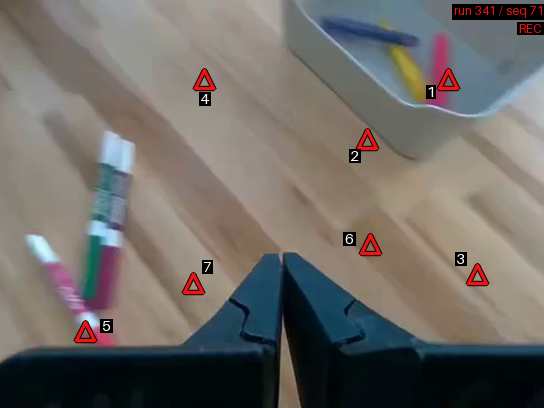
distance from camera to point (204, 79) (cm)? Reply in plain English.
Roughly 33.1 cm from the viewpoint.

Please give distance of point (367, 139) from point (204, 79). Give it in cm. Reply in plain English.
Roughly 15.4 cm.

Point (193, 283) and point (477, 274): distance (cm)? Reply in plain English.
Around 21.2 cm, point to point.

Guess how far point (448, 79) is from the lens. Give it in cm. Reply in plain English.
The depth is 32.7 cm.

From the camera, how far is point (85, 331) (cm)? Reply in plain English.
25.6 cm.

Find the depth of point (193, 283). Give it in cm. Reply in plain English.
27.4 cm or so.

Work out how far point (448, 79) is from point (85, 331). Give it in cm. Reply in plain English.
The distance is about 35.7 cm.

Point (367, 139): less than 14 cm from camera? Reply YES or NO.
NO

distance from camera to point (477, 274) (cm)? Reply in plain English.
Roughly 28.1 cm.

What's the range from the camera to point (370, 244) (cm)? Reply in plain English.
28.7 cm or so.

